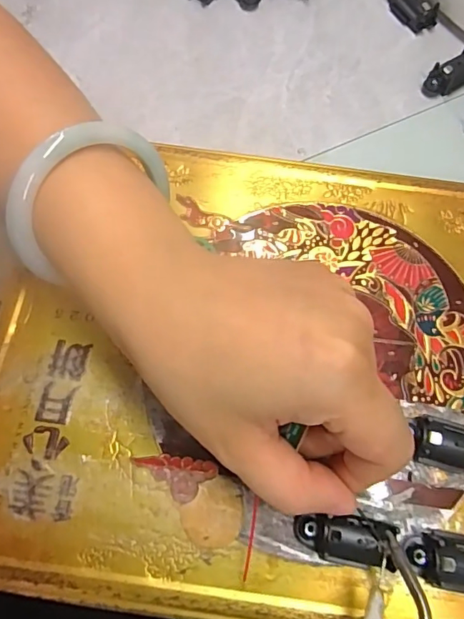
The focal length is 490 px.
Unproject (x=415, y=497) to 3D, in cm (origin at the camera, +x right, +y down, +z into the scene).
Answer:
(7.1, 7.2, 19.8)

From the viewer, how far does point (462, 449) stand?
0.630ft

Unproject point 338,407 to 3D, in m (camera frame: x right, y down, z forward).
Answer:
(0.030, 0.027, 0.144)

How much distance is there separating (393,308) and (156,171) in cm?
11.8

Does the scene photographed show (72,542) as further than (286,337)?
Yes

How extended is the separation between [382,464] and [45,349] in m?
0.142

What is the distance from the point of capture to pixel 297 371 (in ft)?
0.465

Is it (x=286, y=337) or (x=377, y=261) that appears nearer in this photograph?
(x=286, y=337)

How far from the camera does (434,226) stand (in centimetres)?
23.0

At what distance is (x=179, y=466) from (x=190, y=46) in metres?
0.231

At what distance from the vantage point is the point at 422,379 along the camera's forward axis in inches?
8.28

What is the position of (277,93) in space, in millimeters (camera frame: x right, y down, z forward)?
(26, -124, 269)

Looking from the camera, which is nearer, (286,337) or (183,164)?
(286,337)

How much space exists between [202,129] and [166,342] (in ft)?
0.508

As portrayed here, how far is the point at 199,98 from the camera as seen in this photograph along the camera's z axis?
269mm

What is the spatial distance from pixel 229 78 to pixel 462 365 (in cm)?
19.6

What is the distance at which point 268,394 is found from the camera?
0.145 meters

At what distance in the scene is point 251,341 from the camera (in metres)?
0.148

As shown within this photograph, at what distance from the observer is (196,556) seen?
0.641 feet

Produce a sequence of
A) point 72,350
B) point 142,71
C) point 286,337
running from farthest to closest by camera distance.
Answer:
point 142,71, point 72,350, point 286,337

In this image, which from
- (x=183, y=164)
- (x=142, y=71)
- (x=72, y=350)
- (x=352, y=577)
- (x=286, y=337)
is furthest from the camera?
(x=142, y=71)

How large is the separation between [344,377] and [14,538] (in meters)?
0.139

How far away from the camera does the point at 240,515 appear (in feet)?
0.650
